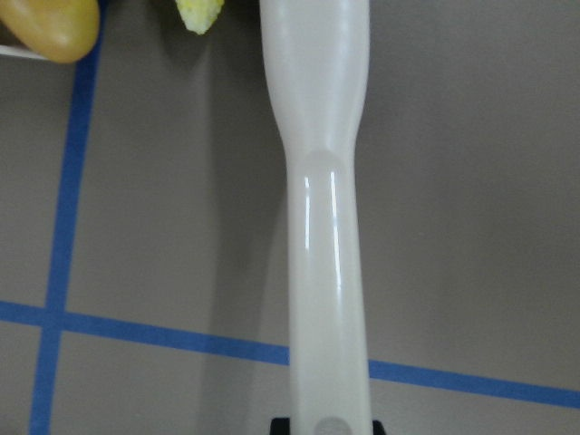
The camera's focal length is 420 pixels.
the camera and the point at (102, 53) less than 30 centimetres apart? yes
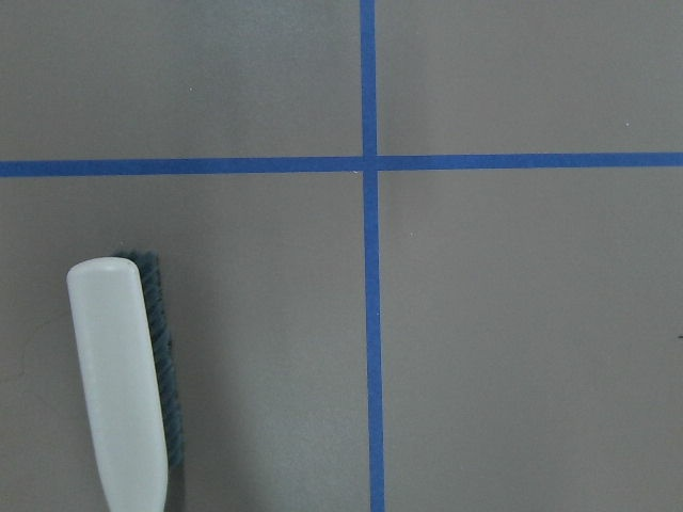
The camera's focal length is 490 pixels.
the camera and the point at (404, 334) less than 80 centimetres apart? yes
